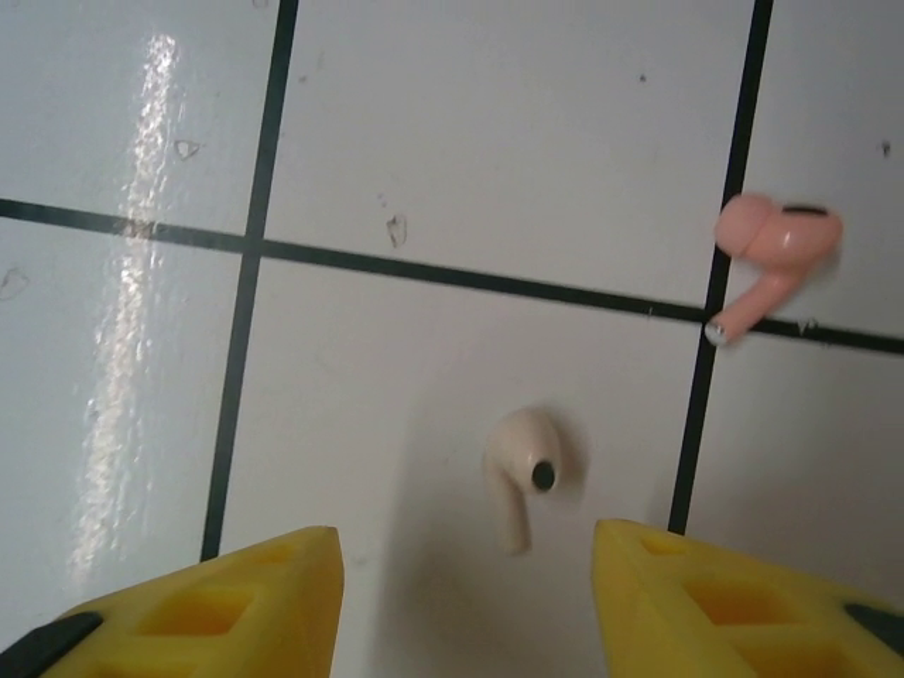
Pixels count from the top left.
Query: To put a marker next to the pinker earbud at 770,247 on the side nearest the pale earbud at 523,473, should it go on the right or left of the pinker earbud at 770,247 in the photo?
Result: left
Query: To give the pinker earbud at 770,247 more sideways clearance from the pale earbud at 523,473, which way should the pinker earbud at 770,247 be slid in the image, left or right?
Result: right
